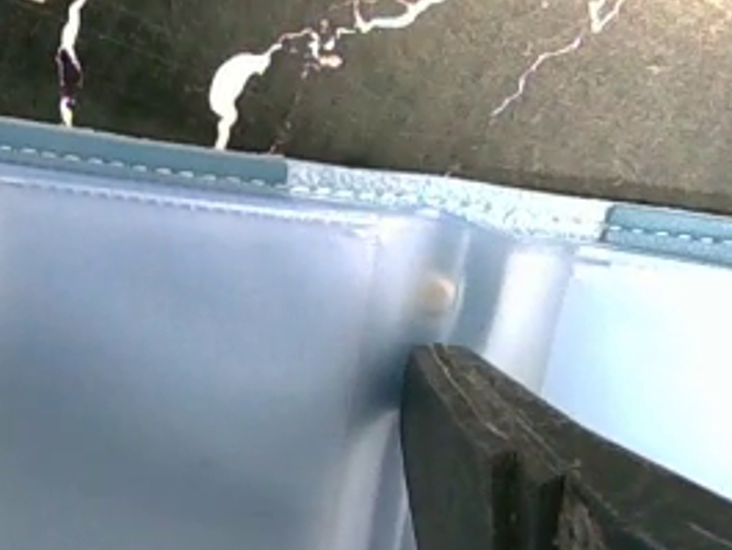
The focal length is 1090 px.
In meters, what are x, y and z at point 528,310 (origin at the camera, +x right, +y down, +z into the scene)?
(0.021, 0.005, 0.151)

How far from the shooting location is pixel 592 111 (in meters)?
0.15

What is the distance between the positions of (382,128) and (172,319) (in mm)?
38

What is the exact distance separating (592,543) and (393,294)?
6.7 cm

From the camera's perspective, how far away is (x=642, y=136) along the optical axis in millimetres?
150

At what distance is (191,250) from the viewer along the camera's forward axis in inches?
5.65

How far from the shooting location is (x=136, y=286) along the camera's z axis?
0.14 metres

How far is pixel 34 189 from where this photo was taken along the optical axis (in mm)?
140

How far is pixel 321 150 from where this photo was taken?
0.478 ft

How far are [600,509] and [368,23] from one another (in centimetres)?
7.4

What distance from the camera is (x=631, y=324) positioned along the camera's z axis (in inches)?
6.04

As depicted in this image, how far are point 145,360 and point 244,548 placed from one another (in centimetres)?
3.2

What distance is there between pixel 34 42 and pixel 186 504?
0.07 meters

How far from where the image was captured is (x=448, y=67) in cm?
14.4

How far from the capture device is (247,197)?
14.4 cm

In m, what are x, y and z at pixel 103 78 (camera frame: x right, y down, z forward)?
(-0.035, -0.026, 0.140)

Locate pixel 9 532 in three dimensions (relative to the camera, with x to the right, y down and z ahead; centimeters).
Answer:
(-5.1, 3.7, 15.2)
